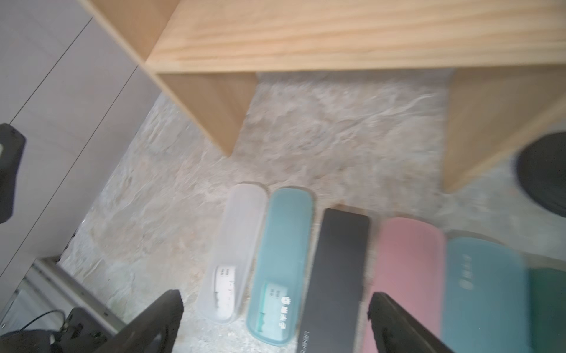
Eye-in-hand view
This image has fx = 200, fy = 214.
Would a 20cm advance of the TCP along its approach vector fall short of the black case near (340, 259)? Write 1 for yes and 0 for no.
0
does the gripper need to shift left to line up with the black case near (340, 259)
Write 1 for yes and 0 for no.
0
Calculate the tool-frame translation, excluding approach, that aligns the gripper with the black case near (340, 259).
right by 9.3cm, down by 13.0cm
